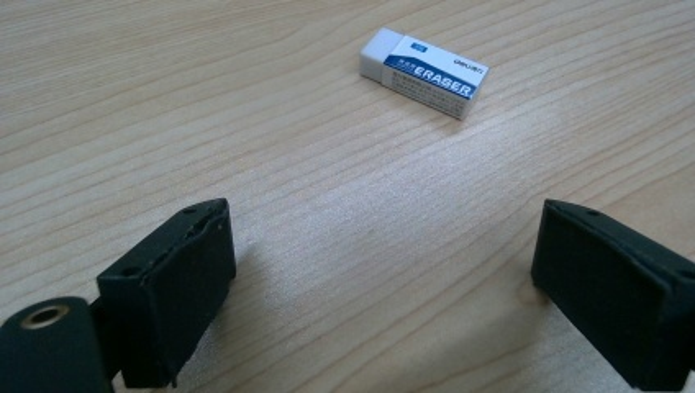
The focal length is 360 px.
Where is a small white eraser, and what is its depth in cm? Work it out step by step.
Pixel: (433, 76)
Edges: (362, 48), (478, 94)
Size in pixels = √((478 − 362)² + (94 − 48)²) = 125 px
Physical size ≈ 4.4 cm
Distance = focal length × physical size ÷ size in pixels = 360 × 4.4 ÷ 125 = 12.7 cm
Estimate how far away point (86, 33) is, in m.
0.15
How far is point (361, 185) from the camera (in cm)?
11.4
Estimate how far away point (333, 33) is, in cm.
14.8
